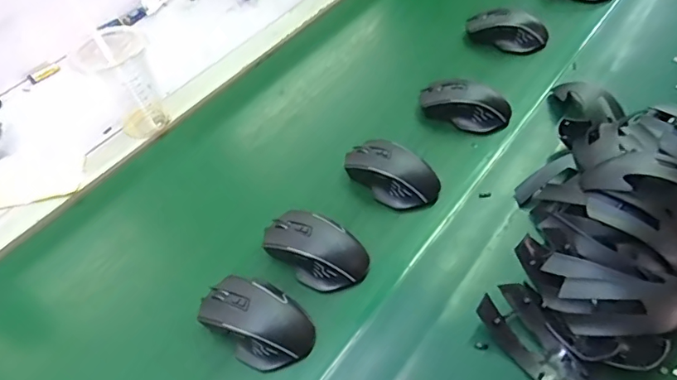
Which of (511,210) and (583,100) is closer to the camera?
(511,210)

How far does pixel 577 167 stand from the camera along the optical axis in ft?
1.789

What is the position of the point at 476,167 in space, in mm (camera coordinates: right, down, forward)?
(177, -28, 644)

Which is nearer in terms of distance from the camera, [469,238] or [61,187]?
[469,238]

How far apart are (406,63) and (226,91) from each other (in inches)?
12.85

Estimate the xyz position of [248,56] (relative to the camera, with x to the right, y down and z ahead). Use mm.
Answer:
(-147, -216, 824)

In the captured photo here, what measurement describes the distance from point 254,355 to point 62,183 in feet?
1.221

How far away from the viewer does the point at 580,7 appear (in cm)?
86.5

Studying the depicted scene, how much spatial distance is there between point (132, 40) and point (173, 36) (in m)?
0.294

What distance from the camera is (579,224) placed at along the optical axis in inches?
19.19

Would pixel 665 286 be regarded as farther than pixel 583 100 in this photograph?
No

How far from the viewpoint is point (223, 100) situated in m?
0.730

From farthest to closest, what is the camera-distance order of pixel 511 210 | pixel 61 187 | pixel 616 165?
pixel 61 187, pixel 511 210, pixel 616 165

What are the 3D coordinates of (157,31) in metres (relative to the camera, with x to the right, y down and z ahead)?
(-0.322, -0.282, 0.906)

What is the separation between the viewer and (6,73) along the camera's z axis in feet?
2.574

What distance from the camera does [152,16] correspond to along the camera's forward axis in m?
0.917

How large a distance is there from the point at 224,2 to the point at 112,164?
409 millimetres

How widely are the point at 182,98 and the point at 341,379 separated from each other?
0.522 meters

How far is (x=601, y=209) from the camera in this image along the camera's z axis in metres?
0.476

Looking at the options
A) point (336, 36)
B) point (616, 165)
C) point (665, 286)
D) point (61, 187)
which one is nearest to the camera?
point (665, 286)

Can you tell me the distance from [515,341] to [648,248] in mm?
151

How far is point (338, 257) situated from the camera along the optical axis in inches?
19.92

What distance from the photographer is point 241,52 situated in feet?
2.749
